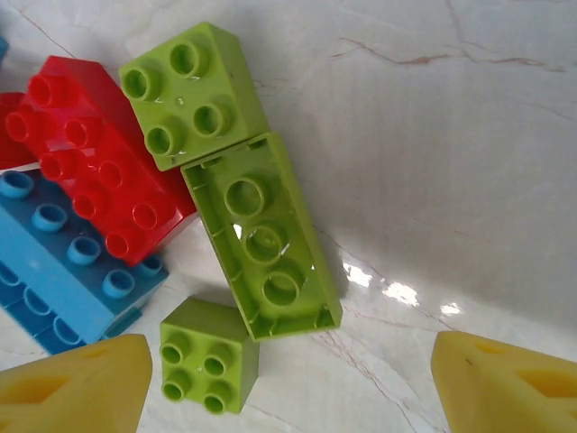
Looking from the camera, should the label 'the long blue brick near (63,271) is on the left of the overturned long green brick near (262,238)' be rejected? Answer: No.
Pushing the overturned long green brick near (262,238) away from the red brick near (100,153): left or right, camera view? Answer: Right.
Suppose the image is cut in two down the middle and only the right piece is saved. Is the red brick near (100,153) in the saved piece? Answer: No.
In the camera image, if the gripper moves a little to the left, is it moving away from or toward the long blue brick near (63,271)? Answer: Toward.
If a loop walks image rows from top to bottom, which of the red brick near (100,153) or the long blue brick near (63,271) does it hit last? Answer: The long blue brick.
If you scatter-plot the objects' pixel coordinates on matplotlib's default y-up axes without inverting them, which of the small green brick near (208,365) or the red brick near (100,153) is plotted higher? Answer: The small green brick.
